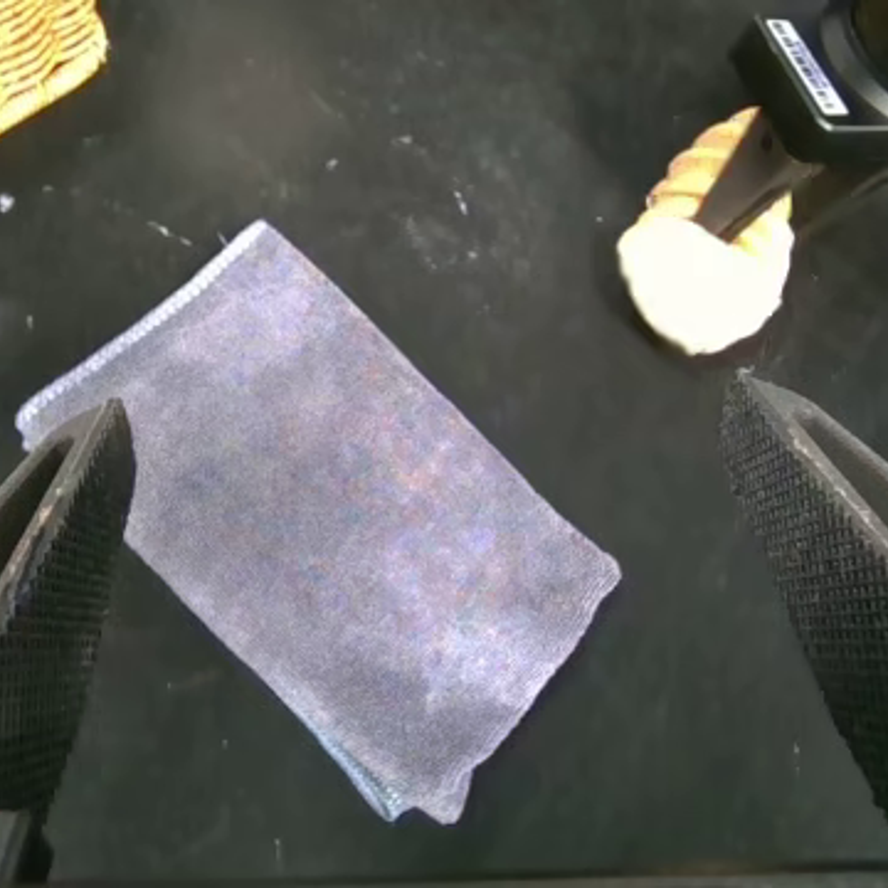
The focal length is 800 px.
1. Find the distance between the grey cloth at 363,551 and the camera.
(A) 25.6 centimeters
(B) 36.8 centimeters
A
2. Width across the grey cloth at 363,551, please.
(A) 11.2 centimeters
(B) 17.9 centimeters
A
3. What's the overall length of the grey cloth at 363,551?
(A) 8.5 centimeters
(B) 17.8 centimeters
B
